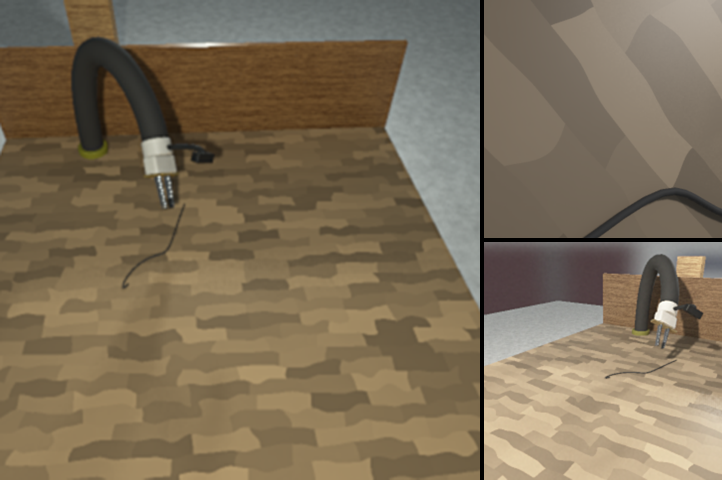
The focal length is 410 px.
Is the spot at [612, 3] or is the spot at [492, 133] the farther one from the camera?
=> spot at [612, 3]
Straight-line distance, the spot at [612, 3] to the spot at [492, 133]? In inches, please. Number only.
=> 3.9
Please tell me the depth of the spot at [537, 25] as seen from the camera. In inches, please. Number only.
=> 8.3
Need depth of the spot at [575, 175] from the camera. In inches, please. Number only.
=> 8.1
Please verify whether the lens is less than 10 inches from the spot at [533, 51]. (Y/N)
=> Y.
For this image, is the spot at [550, 66] less than 10 inches away from the camera? (Y/N)
=> Y.
